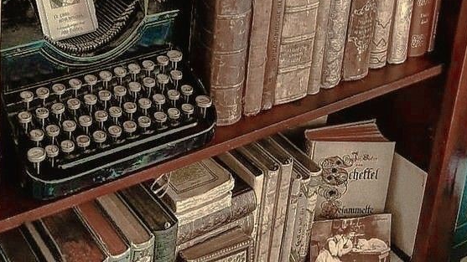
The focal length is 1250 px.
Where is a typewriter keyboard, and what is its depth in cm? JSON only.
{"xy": [107, 121], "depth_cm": 139.6}
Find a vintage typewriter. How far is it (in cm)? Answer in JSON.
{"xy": [90, 71], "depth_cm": 142.0}
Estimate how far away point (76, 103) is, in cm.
137.6
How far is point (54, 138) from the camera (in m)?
1.351
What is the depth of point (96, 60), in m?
1.426
